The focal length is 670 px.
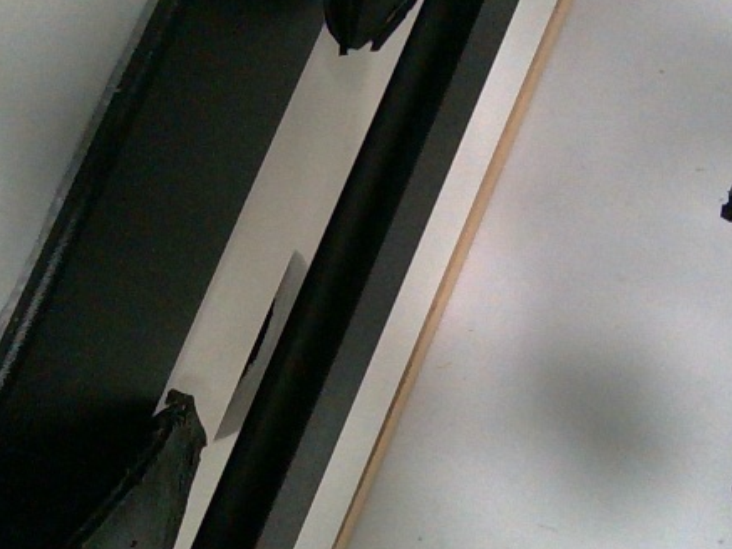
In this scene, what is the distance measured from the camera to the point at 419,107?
8.7 cm

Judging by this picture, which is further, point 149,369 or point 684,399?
point 684,399

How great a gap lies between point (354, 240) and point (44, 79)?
0.126 feet

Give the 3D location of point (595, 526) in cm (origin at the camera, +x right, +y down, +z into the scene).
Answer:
(7.4, 8.1, 21.2)

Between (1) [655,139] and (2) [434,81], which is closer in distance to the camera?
(2) [434,81]

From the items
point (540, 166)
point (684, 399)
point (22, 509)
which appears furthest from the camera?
point (540, 166)

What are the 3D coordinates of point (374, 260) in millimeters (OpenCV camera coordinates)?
(1, -2, 85)

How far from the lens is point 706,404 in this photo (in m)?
0.208

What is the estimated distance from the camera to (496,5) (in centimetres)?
9.4

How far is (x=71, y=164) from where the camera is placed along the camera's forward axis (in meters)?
0.076

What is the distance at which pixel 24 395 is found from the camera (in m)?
0.077

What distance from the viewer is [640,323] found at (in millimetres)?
220

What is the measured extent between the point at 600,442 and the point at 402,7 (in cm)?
17.3

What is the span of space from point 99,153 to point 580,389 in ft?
0.612

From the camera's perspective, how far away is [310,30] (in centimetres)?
10.2

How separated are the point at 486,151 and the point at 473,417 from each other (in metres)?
0.095

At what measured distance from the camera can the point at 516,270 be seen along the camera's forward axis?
0.781 feet

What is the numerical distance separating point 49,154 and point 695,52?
0.755ft

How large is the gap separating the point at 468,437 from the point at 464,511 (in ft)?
0.081

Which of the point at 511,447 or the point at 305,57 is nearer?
the point at 305,57

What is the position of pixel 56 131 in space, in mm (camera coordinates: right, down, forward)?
(-33, -15, 73)

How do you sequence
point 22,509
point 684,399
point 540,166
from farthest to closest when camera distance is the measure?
point 540,166 → point 684,399 → point 22,509

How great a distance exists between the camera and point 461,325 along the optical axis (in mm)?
241
